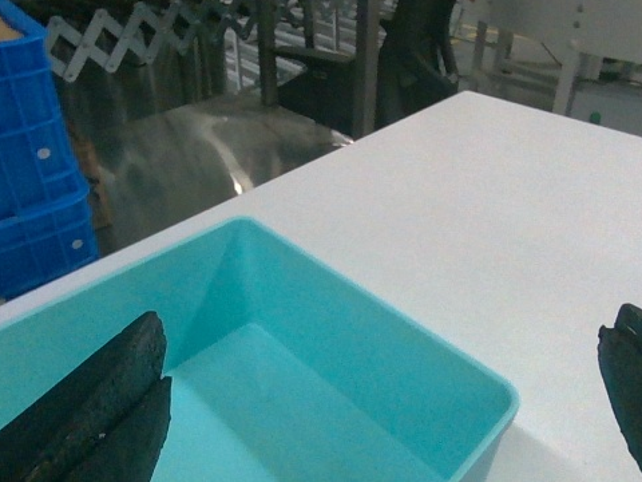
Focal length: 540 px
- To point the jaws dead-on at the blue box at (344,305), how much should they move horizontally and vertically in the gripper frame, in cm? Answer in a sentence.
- Shift 0.6cm left and 16.4cm down.
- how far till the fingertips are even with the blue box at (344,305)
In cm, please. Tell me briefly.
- Roughly 18.5cm ahead of the tips.
